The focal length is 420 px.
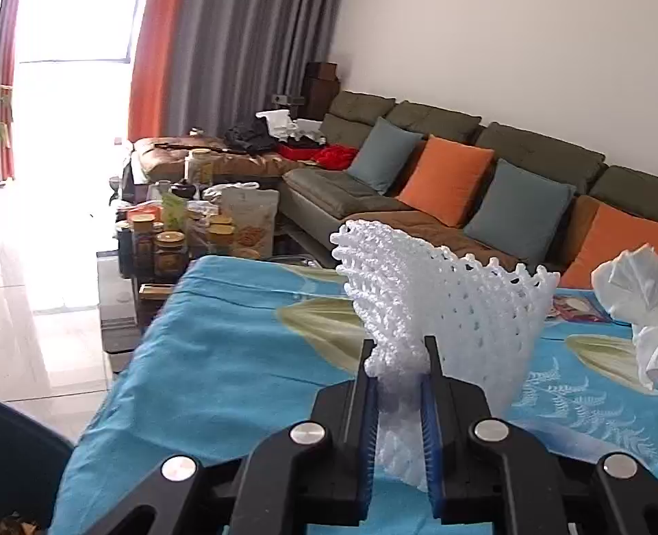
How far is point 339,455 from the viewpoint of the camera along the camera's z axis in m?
0.075

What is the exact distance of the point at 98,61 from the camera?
9.875 ft

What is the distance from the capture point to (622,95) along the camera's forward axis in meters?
1.501

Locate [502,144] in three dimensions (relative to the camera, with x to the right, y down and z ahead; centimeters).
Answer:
(86.5, -61.8, 192.0)

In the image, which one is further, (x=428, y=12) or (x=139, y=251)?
(x=428, y=12)

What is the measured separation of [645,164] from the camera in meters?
1.457

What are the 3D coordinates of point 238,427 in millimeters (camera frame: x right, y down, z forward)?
(-64, 108, 269)

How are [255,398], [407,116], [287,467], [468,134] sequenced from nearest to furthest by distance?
[287,467]
[255,398]
[468,134]
[407,116]

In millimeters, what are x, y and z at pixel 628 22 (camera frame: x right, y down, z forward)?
(1400, -1185, 1380)

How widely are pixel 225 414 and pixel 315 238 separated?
1.909 meters

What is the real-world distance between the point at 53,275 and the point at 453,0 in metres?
2.930

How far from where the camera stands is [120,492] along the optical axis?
199mm

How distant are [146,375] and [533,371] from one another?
34.5 cm

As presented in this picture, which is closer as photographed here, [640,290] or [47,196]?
[640,290]

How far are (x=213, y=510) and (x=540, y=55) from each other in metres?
2.452

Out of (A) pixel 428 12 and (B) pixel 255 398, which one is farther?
(A) pixel 428 12

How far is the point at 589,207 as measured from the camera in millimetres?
1454

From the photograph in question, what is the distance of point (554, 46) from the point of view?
1777 mm

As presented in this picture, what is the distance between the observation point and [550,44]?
5.903ft

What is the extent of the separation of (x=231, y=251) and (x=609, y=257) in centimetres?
127.8

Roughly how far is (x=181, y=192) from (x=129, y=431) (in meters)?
1.426

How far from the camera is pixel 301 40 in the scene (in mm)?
3545

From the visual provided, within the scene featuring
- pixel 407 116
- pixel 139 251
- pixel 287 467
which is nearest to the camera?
pixel 287 467
